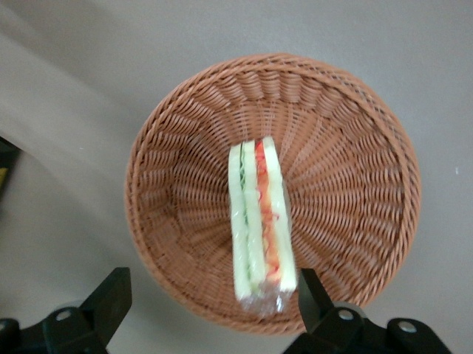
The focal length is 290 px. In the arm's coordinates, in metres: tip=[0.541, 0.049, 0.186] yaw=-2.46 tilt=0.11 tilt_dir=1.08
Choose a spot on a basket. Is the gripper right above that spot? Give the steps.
Basket: pixel (185, 132)
Where the gripper would land: (235, 218)
Gap right in the image ≈ -0.060 m
Gap up in the image ≈ 0.072 m
Image right, in the arm's axes = (cos(yaw), sin(yaw)) = (cos(-2.46), sin(-2.46)) = (-0.777, -0.630)
Image up, in the arm's axes = (-sin(yaw), cos(yaw)) = (0.630, -0.777)
Move = gap right × image right + gap up × image up = -0.060 × (-0.777, -0.630) + 0.072 × (0.630, -0.777) = (0.092, -0.018) m
Goal = tip + move = (0.541, 0.049) + (0.092, -0.018) = (0.633, 0.031) m
Distance to move = √(0.092² + (-0.018)²) = 0.094 m
Lined up (within 0.02 m)? 0.094 ≥ 0.02, so no
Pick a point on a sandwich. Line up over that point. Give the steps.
Sandwich: pixel (261, 221)
Where the gripper would land: (235, 218)
Gap right in the image ≈ 0.023 m
Gap up in the image ≈ 0.000 m
Image right, in the arm's axes = (cos(yaw), sin(yaw)) = (cos(-2.46), sin(-2.46)) = (-0.777, -0.630)
Image up, in the arm's axes = (-sin(yaw), cos(yaw)) = (0.630, -0.777)
Move = gap right × image right + gap up × image up = 0.023 × (-0.777, -0.630) + 0.000 × (0.630, -0.777) = (-0.018, -0.014) m
Goal = tip + move = (0.541, 0.049) + (-0.018, -0.014) = (0.523, 0.035) m
Distance to move = √((-0.018)² + (-0.014)²) = 0.023 m
Lined up before moving (within 0.02 m)? 0.023 ≥ 0.02, so no
